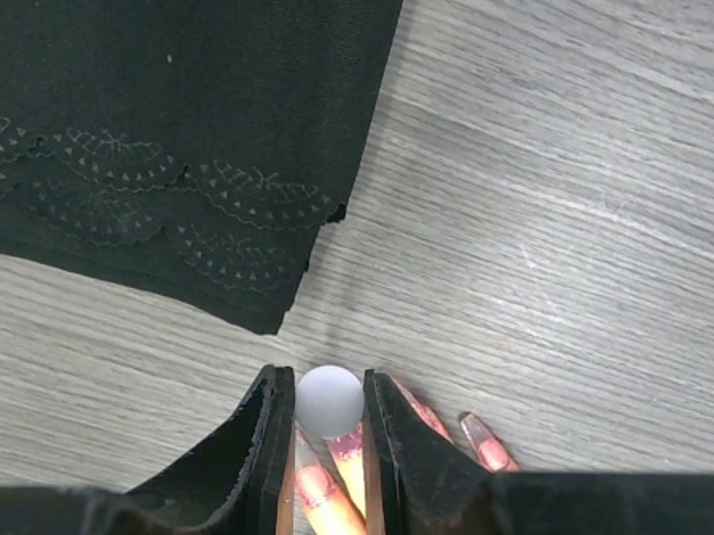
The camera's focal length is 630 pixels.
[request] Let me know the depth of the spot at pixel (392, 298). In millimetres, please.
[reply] Around 181 mm.
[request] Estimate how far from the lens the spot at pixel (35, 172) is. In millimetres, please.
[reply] Around 154 mm.
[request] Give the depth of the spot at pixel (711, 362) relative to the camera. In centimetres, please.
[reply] Around 19.0 cm.
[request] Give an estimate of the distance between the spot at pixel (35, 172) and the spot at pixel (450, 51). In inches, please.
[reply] Around 4.2 in.
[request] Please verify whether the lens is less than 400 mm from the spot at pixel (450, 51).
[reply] Yep.
